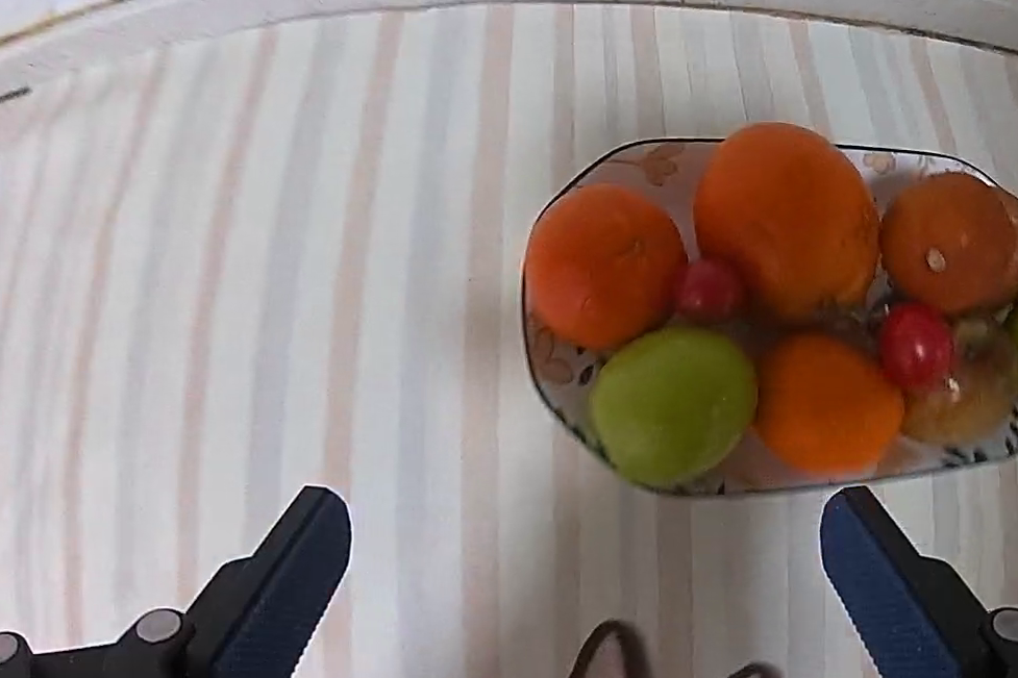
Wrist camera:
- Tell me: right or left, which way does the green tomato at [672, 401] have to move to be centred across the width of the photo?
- Left.
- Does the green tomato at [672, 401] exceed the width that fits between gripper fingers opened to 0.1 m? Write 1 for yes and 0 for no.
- 0
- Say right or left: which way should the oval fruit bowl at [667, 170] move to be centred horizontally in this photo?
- Left.
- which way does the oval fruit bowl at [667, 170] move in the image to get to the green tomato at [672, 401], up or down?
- Down.
